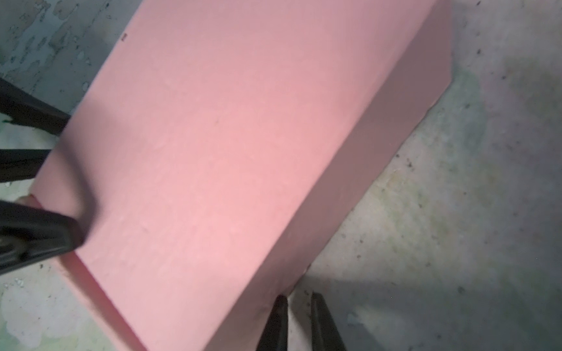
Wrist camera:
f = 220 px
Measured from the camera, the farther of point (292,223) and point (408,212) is point (408,212).
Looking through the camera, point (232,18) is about 8.6 cm away.
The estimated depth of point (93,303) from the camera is 8.4 cm.
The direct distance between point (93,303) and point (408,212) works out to 12.8 cm.
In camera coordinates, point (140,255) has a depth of 8.2 cm.
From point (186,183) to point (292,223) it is 4.1 cm.
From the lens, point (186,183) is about 8.1 cm away.
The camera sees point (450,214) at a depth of 8.7 cm.
